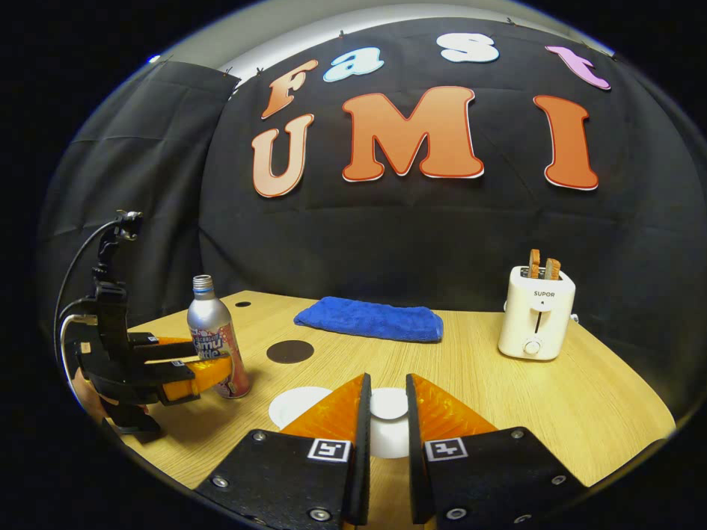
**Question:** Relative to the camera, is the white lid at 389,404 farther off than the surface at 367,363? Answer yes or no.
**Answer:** No.

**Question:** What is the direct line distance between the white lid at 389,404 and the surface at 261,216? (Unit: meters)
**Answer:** Around 0.84 m.

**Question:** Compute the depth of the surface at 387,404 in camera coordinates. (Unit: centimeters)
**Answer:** Around 11 cm.

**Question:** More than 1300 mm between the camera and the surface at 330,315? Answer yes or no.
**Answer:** No.

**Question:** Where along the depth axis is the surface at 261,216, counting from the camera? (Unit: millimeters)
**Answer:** Around 817 mm.

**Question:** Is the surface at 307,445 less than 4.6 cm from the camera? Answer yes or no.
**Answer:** No.

